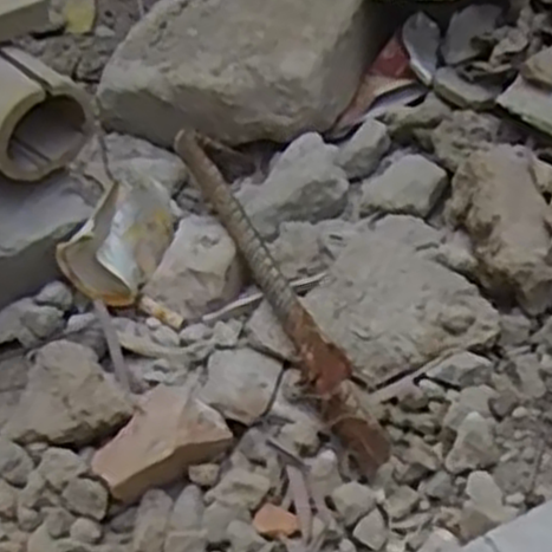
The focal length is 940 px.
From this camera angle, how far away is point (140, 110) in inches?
29.87

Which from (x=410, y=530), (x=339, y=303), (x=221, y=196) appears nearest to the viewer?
(x=410, y=530)

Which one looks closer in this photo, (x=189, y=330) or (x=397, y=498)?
(x=397, y=498)

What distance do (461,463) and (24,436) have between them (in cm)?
27.3

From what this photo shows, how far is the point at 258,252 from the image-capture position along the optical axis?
645mm

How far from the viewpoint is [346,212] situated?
28.64 inches

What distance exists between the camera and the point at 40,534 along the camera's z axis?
0.56 meters

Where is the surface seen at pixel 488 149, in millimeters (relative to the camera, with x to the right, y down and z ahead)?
(154, -91, 681)

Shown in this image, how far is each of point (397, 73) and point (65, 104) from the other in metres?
0.28

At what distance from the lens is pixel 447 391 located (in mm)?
588

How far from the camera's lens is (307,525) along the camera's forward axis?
1.759ft

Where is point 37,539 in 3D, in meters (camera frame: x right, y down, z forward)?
(-0.142, 0.157, 0.560)

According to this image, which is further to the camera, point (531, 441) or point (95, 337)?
point (95, 337)

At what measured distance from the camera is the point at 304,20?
0.75m

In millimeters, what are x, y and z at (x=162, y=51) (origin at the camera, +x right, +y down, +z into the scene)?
(-92, -181, 765)

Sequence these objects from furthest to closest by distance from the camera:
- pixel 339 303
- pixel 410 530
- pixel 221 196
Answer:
pixel 221 196, pixel 339 303, pixel 410 530

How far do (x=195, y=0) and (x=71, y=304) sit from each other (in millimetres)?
303

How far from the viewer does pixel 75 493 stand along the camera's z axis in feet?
1.84

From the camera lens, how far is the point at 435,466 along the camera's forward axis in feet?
1.83

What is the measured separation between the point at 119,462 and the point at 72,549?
0.06m

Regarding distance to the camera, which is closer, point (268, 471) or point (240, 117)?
point (268, 471)

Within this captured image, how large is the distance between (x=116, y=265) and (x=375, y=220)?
188 millimetres

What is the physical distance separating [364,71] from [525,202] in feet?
0.72
